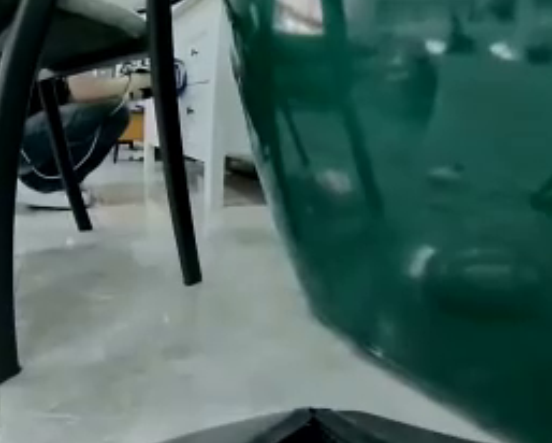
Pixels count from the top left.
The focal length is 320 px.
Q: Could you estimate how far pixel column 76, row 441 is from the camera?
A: 24.1cm
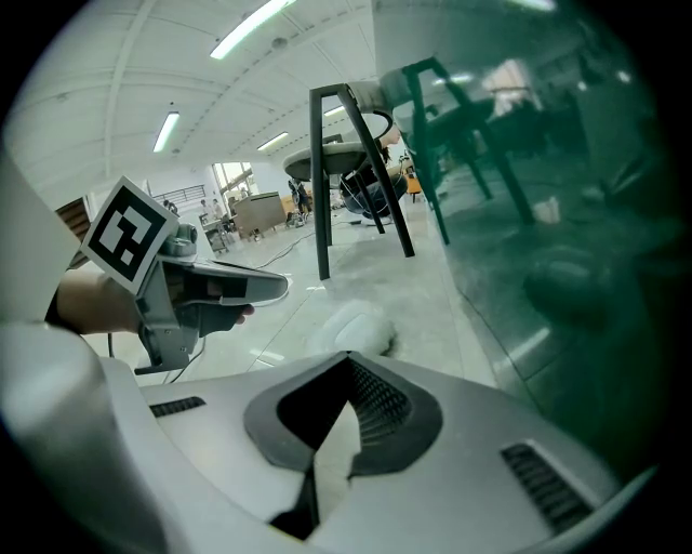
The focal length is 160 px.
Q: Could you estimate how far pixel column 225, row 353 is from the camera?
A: 33.8cm
